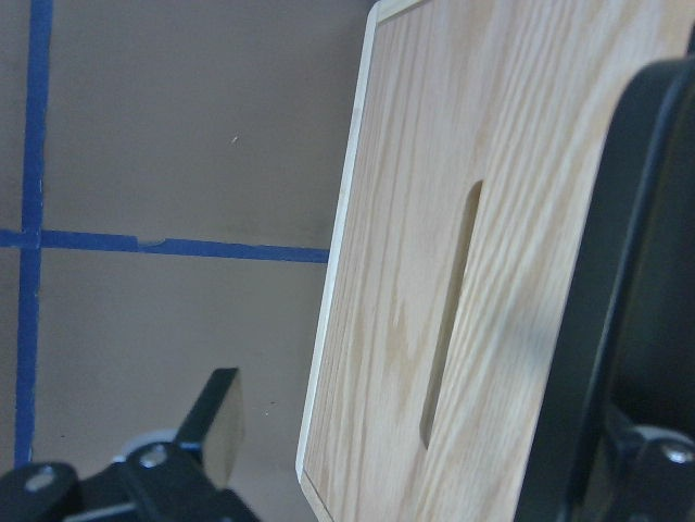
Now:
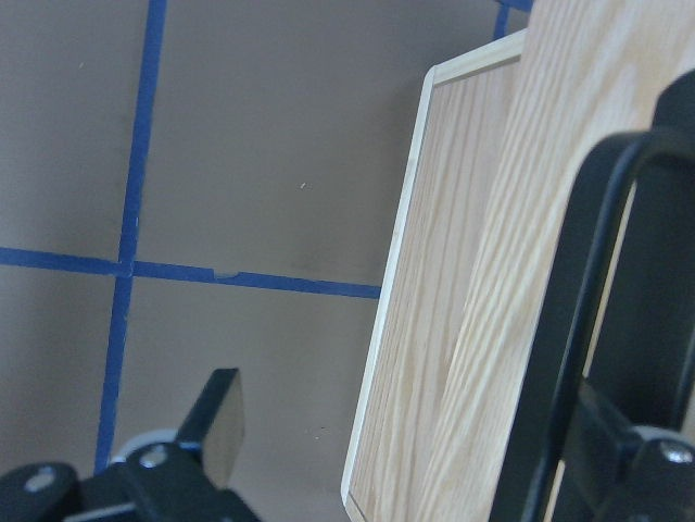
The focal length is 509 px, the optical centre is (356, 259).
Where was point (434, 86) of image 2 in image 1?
[378, 24]
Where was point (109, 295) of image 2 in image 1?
[14, 269]
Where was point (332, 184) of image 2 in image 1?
[268, 137]
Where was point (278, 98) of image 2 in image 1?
[199, 39]
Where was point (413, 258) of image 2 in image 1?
[359, 216]
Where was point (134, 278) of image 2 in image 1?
[42, 250]
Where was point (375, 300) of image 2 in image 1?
[322, 265]
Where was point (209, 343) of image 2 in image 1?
[137, 318]
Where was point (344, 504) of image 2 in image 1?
[299, 481]
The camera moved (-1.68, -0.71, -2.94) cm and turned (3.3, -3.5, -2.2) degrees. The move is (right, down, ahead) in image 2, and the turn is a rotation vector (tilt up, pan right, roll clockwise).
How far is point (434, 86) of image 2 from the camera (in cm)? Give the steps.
Match in image 1: (378, 24)
Lens distortion: small
Corrected for the turn = (378, 24) rotated by (-3.3, 3.5, 2.2) degrees = (417, 59)
Parallax in y = 59 − 86 = -27 px
Pixels from centre = 59 − 259 = -200 px
Depth = (focal length × move down − pixels from centre × move ahead) ÷ parallax = (509 × (-0.71) − (-200) × (-2.94)) ÷ (-27) = (-361.39 − 588) ÷ (-27) = -949.39 ÷ (-27) = 35.2 cm
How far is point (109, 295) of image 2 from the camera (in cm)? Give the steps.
Match in image 1: (14, 269)
Lens distortion: small
Corrected for the turn = (14, 269) rotated by (-3.3, 3.5, 2.2) degrees = (56, 285)
Parallax in x = 56 − 109 = -53 px
Pixels from centre = 56 − 356 = -300 px
Depth = (focal length × move right − pixels from centre × move ahead) ÷ parallax = (509 × (-1.68) − (-300) × (-2.94)) ÷ (-53) = (-855.12 − 882) ÷ (-53) = -1737.12 ÷ (-53) = 32.8 cm
